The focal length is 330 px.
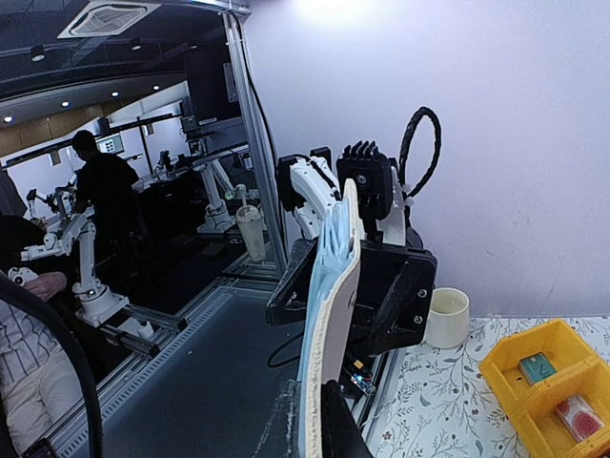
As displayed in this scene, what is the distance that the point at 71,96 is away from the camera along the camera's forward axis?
340.6 cm

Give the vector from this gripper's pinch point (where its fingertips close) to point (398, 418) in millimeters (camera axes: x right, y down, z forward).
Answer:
(149, 258, 359)

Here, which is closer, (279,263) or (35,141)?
(279,263)

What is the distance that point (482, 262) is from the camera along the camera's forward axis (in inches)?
25.39

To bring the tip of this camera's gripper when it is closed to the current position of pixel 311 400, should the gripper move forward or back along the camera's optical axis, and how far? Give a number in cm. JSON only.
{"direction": "back", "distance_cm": 2.1}

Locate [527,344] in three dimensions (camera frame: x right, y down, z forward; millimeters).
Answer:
(390, 207, 456)

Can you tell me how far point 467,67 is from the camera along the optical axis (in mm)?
507

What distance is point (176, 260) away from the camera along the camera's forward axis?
10.631ft

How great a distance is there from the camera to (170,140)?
3.751 m

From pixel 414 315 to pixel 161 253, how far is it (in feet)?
11.891

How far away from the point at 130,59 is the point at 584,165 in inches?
206.92

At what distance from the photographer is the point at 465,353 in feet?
1.790

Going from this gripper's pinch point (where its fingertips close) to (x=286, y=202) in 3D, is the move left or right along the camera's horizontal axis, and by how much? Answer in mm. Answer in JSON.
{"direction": "left", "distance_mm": 38}

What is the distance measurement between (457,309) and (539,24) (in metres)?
0.581

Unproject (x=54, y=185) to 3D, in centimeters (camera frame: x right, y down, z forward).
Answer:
(-248.8, -41.4, 253.0)

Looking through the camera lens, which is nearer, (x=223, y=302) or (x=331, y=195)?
(x=331, y=195)

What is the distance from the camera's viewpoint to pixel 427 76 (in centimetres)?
54.6

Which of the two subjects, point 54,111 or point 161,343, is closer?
point 161,343

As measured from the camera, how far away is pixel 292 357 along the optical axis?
2.096 feet

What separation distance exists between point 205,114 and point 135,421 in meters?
0.771

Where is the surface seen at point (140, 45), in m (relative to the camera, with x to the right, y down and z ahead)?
(-2.491, -2.731, 3.915)

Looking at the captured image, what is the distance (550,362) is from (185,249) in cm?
347.6

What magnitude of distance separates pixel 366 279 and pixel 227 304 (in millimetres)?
701

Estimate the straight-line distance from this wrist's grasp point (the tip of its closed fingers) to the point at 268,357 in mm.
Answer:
604

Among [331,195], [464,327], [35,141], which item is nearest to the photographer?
[331,195]

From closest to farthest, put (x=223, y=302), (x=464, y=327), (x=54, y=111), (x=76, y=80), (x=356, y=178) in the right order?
(x=356, y=178)
(x=464, y=327)
(x=223, y=302)
(x=54, y=111)
(x=76, y=80)

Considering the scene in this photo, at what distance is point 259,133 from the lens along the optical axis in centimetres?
72.1
